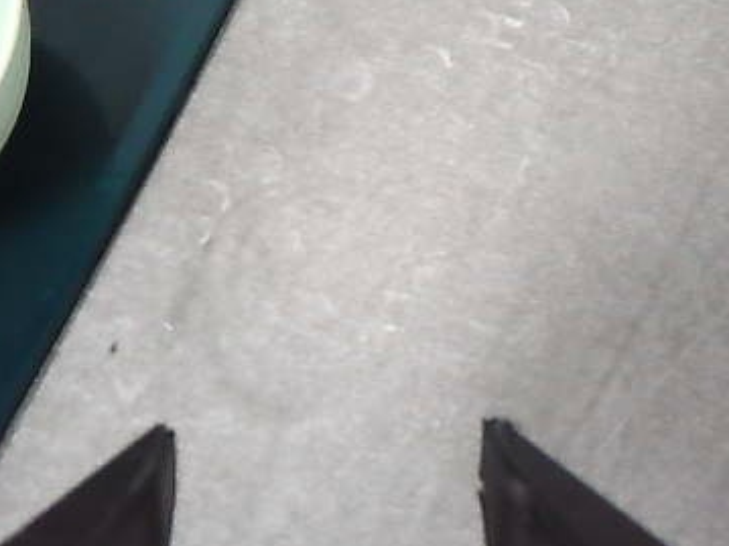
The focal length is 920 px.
What's the depth to the spot at pixel x=565, y=222?
[a] 0.291 metres [b] 1.387 metres [c] 0.635 metres [d] 3.030 metres
[a] 0.291 metres
Say how far the spot at pixel x=510, y=406 is from the spot at pixel x=593, y=21.
[a] 0.136 metres [b] 0.231 metres [c] 0.673 metres [d] 0.395 metres
[a] 0.136 metres
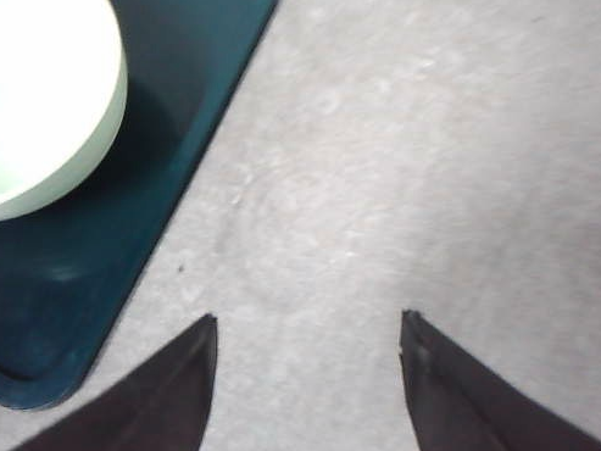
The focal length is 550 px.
What's the depth to the spot at pixel x=268, y=83?
[a] 0.178 metres [b] 0.300 metres [c] 0.506 metres [d] 0.853 metres
[b] 0.300 metres
Say how far the spot at pixel x=516, y=68 is from the spot at pixel x=334, y=94.
[a] 0.191 metres [b] 0.100 metres [c] 0.052 metres [d] 0.027 metres
[b] 0.100 metres
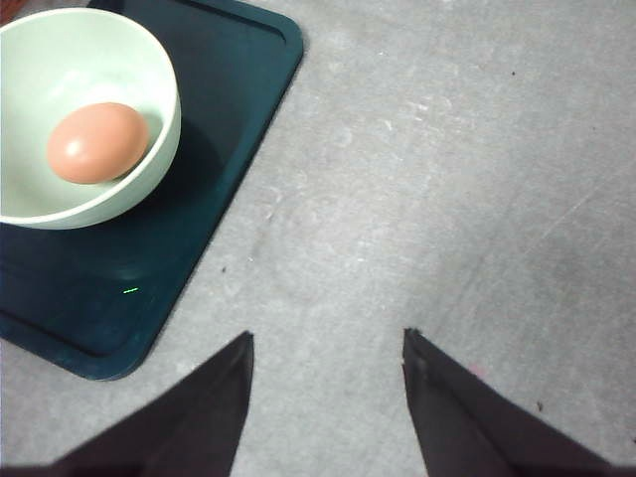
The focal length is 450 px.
What's the depth to the spot at pixel x=100, y=29?
[a] 0.180 metres [b] 0.081 metres [c] 0.267 metres [d] 0.121 metres
[c] 0.267 metres
Say how far the spot at pixel x=100, y=29 is from the spot at pixel x=285, y=182.
[a] 0.072 metres [b] 0.140 metres
[b] 0.140 metres
